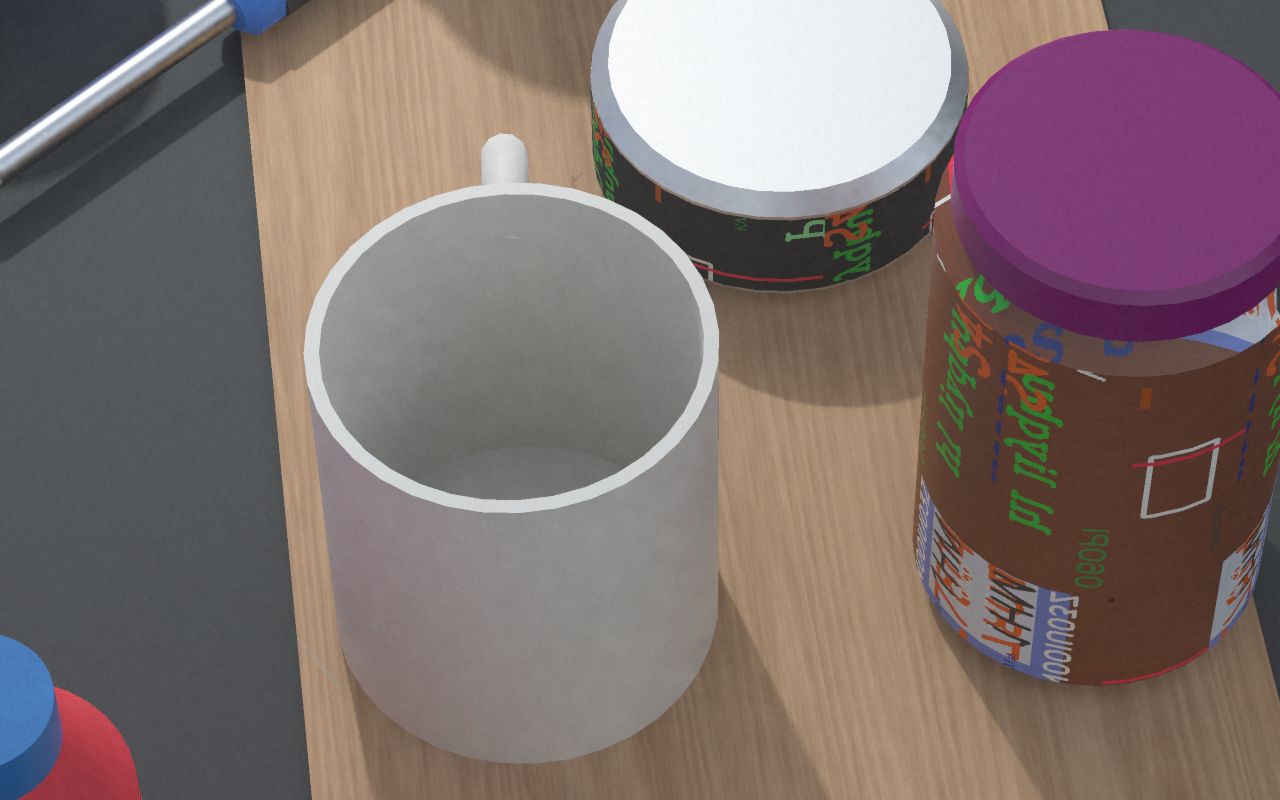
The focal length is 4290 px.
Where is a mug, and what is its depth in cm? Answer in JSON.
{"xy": [518, 401], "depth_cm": 92.3}
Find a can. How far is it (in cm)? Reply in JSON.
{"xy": [779, 131], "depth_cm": 94.9}
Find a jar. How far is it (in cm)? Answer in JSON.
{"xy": [1103, 358], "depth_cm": 80.9}
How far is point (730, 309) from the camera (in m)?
0.964
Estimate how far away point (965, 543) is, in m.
0.877
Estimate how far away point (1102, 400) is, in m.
0.816
